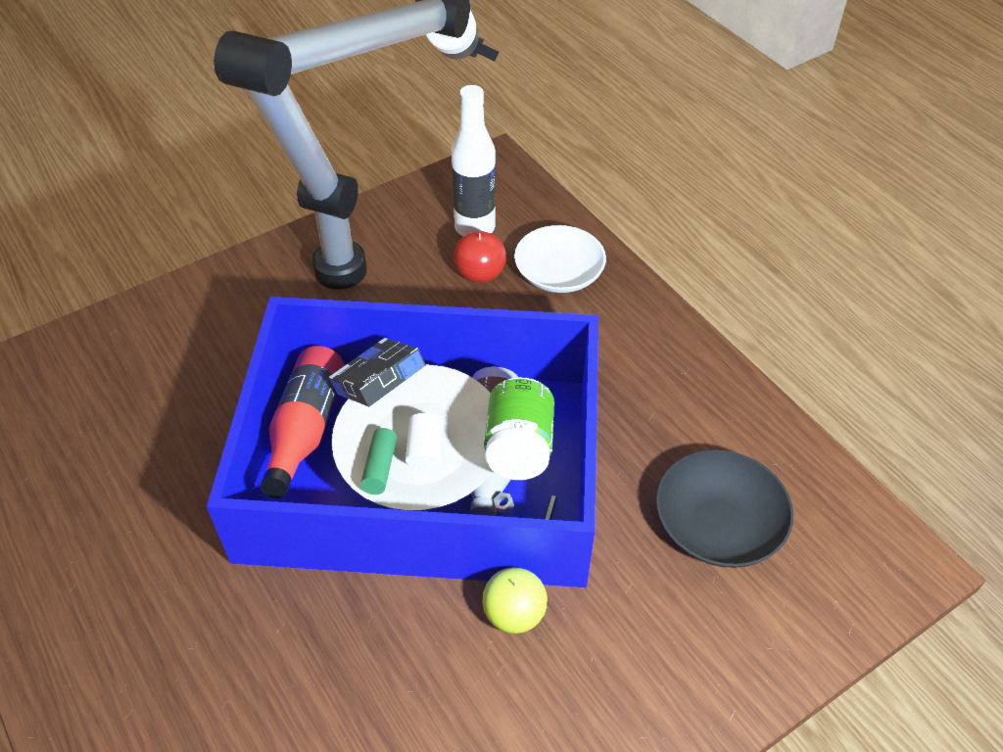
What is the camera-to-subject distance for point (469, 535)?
3.439ft

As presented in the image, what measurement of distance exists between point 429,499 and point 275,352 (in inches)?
11.13

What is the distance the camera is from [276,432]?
3.742ft

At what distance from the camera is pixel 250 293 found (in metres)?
1.40

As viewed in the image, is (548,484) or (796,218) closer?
(548,484)

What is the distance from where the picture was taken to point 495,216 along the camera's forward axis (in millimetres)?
1478

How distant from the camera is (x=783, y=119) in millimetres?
2840

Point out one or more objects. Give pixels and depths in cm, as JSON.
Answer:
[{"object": "plate", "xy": [395, 414], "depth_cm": 119.4}, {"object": "cylinder", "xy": [424, 441], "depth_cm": 112.2}]

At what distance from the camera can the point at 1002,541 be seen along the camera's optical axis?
6.519 ft

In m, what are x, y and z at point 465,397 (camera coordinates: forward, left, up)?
(1.195, 0.042, -0.025)

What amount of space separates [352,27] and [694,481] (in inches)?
26.11

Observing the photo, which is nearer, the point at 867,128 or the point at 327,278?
the point at 327,278

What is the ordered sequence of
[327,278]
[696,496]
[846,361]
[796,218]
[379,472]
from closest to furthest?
[379,472]
[696,496]
[327,278]
[846,361]
[796,218]

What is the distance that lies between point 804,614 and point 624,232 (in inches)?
61.98

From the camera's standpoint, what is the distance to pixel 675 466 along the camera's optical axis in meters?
1.17

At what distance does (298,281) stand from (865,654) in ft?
2.85

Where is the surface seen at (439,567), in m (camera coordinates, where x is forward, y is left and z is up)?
(1.107, 0.068, -0.210)

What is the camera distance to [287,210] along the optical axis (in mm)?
2596
